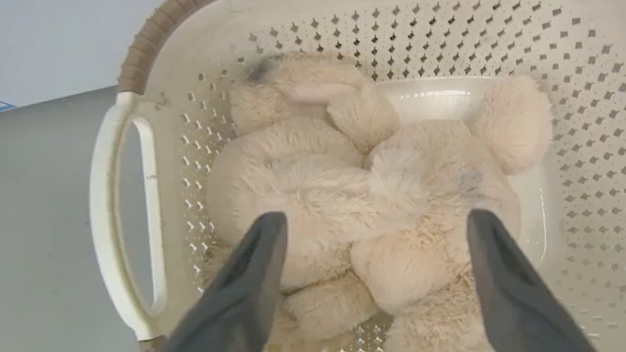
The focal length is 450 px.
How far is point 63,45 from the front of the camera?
297mm

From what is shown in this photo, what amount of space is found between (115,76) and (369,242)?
225 millimetres

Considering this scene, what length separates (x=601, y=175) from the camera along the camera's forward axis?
28.5cm

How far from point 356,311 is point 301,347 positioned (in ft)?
0.133

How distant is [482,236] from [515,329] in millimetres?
24

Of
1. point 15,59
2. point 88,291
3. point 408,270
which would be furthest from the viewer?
point 88,291

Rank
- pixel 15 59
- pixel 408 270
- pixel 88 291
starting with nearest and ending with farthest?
pixel 408 270
pixel 15 59
pixel 88 291

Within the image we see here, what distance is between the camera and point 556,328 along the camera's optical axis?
67 mm

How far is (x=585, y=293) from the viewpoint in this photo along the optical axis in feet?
0.923

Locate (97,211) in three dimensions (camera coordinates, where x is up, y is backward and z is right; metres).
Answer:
(-0.016, -0.210, -0.092)

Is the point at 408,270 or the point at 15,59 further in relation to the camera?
the point at 15,59

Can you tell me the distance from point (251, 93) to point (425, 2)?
4.91 inches

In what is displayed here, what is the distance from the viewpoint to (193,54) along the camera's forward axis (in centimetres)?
26.2

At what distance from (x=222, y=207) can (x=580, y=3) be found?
0.805 ft

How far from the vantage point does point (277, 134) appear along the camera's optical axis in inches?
11.27

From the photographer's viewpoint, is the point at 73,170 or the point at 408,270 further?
the point at 73,170

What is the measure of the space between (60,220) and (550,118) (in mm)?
394

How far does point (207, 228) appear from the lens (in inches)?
11.43

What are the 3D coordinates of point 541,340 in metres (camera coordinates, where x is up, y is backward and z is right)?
(-0.026, -0.066, 0.036)

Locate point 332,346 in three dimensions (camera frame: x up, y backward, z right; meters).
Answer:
(-0.107, -0.281, 0.011)

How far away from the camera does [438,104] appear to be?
1.203 ft

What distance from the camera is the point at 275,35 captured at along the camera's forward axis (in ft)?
0.936

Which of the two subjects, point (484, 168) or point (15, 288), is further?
point (15, 288)
